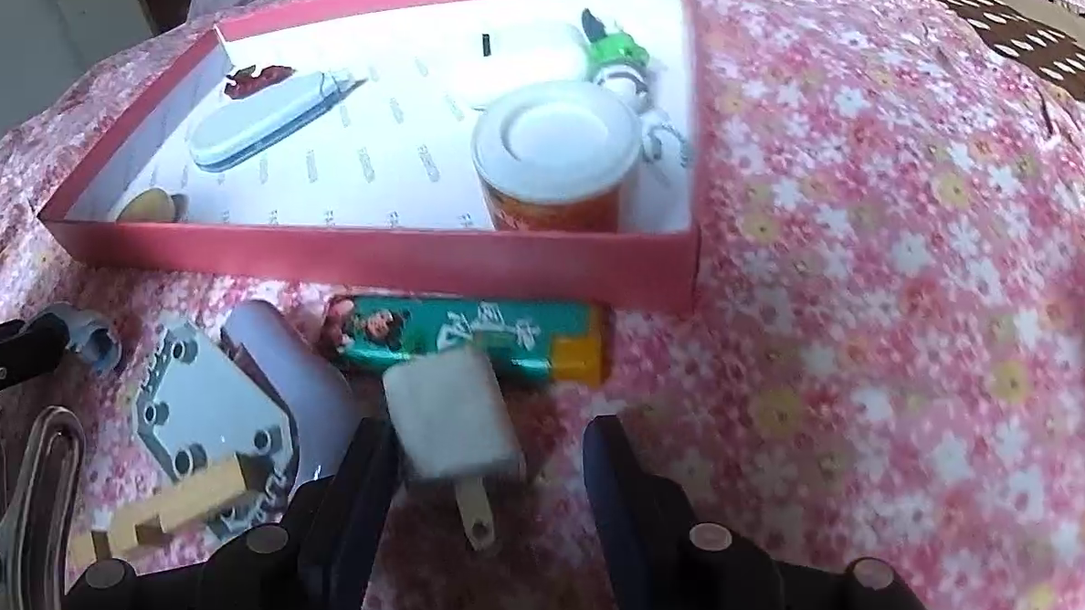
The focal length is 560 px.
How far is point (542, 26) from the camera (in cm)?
21.2
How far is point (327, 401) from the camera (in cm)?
12.4
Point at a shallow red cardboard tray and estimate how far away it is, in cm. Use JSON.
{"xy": [402, 259], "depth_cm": 15.1}
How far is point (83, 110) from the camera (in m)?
0.411
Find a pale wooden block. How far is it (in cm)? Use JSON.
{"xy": [164, 515], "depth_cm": 12.0}
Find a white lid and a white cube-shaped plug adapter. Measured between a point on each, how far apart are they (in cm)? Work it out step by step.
White lid: at (554, 159), depth ≈ 12.7 cm
White cube-shaped plug adapter: at (452, 419), depth ≈ 11.6 cm
Offset in the image plane ≈ 6.2 cm
Depth offset = 12.7 - 11.6 = 1.1 cm
Straight-line distance = sqrt(offset in the image plane^2 + depth offset^2) = sqrt(6.2^2 + 1.1^2) = 6.3 cm
